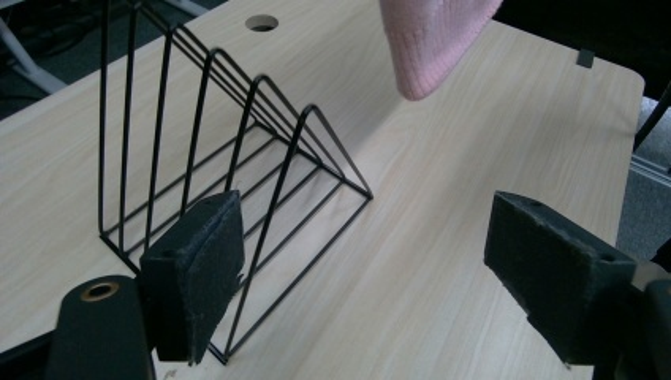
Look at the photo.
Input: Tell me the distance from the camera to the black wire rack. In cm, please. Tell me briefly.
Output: Maybe 35.6 cm.
